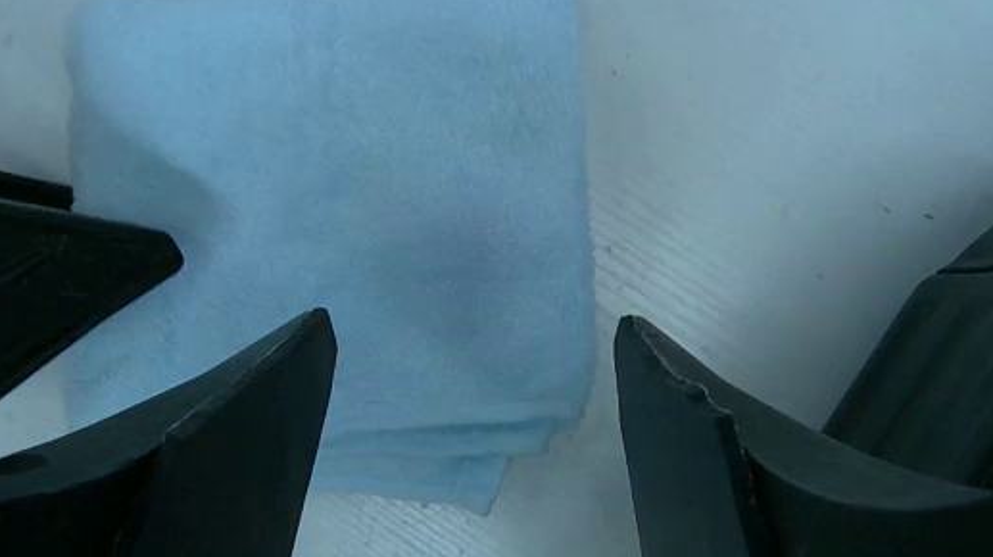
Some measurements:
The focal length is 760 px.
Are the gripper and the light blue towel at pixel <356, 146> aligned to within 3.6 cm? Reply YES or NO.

NO

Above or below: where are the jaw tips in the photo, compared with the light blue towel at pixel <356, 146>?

In the photo, the jaw tips are below the light blue towel at pixel <356, 146>.

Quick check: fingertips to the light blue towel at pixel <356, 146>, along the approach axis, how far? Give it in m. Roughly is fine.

Looks like 0.11 m.

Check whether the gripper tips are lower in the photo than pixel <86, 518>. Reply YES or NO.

NO.

